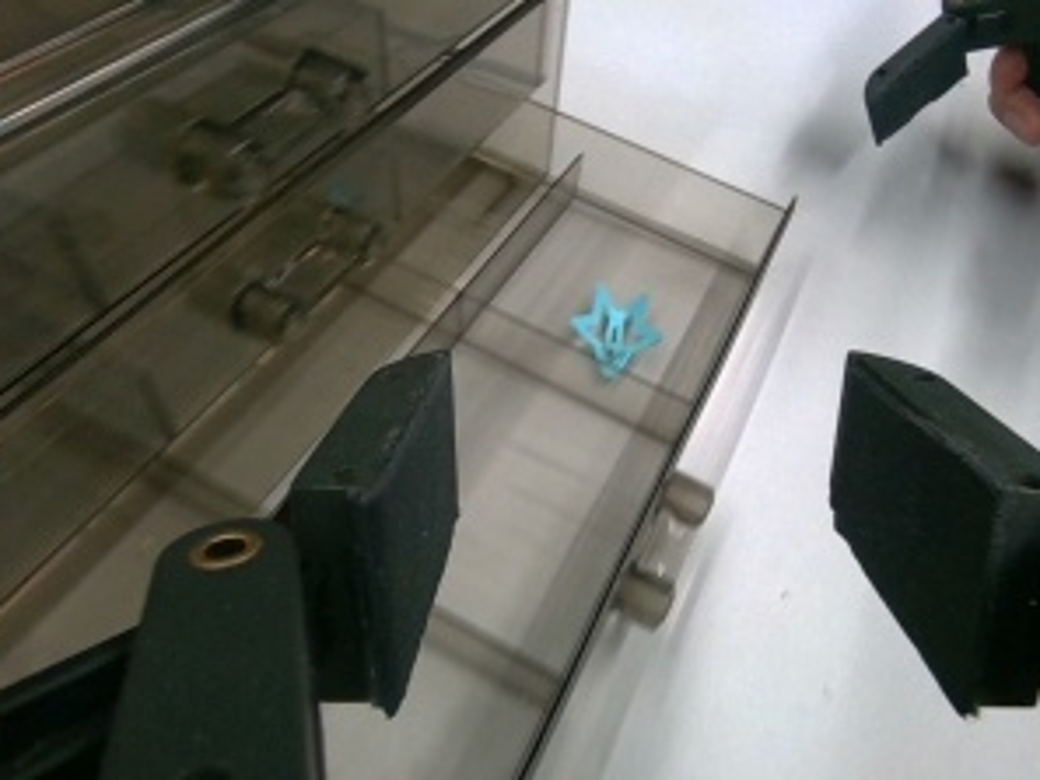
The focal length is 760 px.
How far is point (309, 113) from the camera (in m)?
0.124
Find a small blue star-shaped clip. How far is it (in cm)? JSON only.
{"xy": [621, 334], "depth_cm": 21.5}
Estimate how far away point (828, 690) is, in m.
0.163
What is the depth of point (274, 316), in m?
0.138
